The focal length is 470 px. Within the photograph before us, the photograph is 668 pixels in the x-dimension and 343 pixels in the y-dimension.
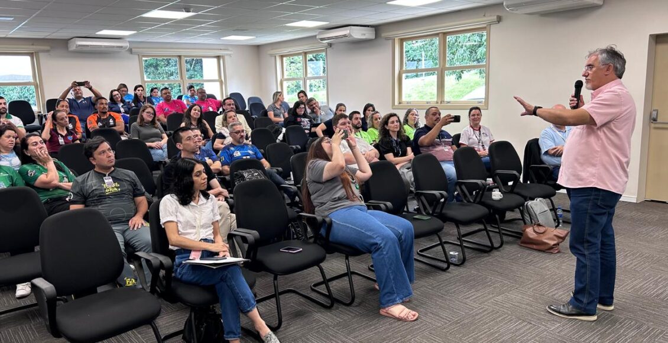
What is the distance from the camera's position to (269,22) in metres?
8.67

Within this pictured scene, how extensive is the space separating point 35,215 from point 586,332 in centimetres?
335

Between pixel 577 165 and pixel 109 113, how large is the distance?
233 inches

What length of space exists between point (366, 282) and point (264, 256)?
97 centimetres

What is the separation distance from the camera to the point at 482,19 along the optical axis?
24.1 feet

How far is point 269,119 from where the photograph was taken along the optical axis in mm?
7840

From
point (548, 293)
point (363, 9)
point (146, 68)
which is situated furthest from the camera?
point (146, 68)

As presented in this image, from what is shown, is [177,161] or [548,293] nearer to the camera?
[177,161]

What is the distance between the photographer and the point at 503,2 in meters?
6.18

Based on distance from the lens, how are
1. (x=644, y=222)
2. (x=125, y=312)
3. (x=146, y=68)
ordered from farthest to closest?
(x=146, y=68) > (x=644, y=222) > (x=125, y=312)

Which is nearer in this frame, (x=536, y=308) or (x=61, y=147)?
(x=536, y=308)

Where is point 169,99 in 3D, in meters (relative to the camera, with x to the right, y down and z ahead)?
(-2.98, -1.30, 8.44)

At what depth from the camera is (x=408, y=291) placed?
9.61 feet

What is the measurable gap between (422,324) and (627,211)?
388 centimetres

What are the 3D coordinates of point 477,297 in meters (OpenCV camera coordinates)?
(0.97, 0.85, 3.15)

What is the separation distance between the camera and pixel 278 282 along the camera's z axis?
11.5ft

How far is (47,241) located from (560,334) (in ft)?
8.91

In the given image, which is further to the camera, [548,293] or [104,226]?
[548,293]

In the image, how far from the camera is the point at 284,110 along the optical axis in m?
8.91

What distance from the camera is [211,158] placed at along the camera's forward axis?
4.62 meters

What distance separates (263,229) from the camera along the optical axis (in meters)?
2.96

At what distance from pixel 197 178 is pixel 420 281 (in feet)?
5.93

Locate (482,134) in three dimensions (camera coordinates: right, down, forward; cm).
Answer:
(176, -44, 552)
